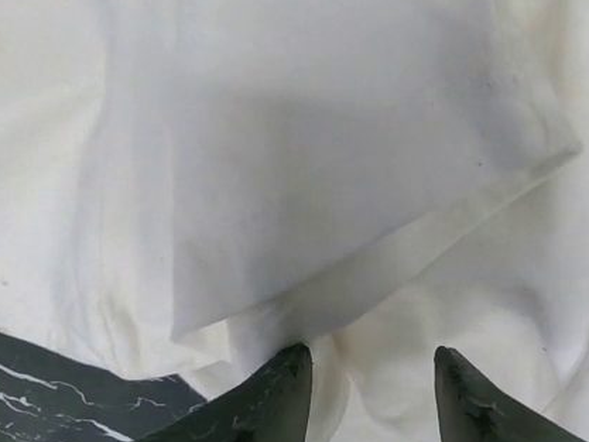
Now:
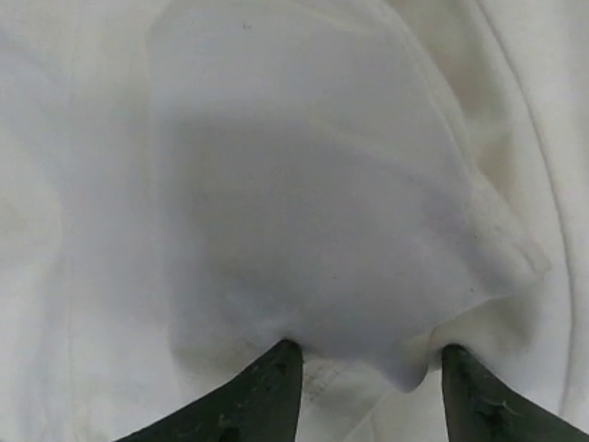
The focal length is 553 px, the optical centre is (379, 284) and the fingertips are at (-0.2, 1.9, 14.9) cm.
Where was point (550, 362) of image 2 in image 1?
[585, 256]
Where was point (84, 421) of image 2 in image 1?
[108, 290]
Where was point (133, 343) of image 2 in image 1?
[155, 212]
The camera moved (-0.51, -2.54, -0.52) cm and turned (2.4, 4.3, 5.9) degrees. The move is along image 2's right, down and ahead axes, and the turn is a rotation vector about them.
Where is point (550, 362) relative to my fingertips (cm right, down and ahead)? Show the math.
In image 1: (585, 256)
Lens distortion: small
Corrected for the turn = (585, 256) rotated by (-2.4, -4.3, -5.9) degrees = (536, 261)
Shift in y = 261 - 362 = -101 px
Pixels from centre = 261 - 284 = -23 px
Depth = (focal length * move down - pixels from centre * move ahead) / shift = (553 * (-2.54) - (-23) * (-0.52)) / (-101) = (-1404.62 - 11.96) / (-101) = -1416.58 / (-101) = 14.0 cm
Right of the camera = (x - centre x) * depth / focal length = (550 - 379) * 14.0 / 553 = 4.3 cm
Down from the camera = (y - centre y) * depth / focal length = (362 - 284) * 14.0 / 553 = 2.0 cm
Offset = (right, down, depth) - fingertips = (4.3, 2.0, 14.0) - (-0.2, 1.9, 14.9) = (4.5, 0.1, -0.9) cm
Between the fingers? maybe
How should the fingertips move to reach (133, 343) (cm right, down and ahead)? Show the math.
In image 1: (155, 212)
Lens distortion: small
Corrected for the turn = (155, 212) rotated by (-2.4, -4.3, -5.9) degrees = (101, 260)
Shift in y = 260 - 343 = -83 px
Pixels from centre = 260 - 284 = -24 px
Depth = (focal length * move down - pixels from centre * move ahead) / shift = (553 * (-2.54) - (-24) * (-0.52)) / (-83) = (-1404.62 - 12.48) / (-83) = -1417.1 / (-83) = 17.1 cm
Right of the camera = (x - centre x) * depth / focal length = (133 - 379) * 17.1 / 553 = -7.6 cm
Down from the camera = (y - centre y) * depth / focal length = (343 - 284) * 17.1 / 553 = 1.8 cm
Offset = (right, down, depth) - fingertips = (-7.6, 1.8, 17.1) - (-0.2, 1.9, 14.9) = (-7.4, -0.1, 2.2) cm
Between the fingers? no
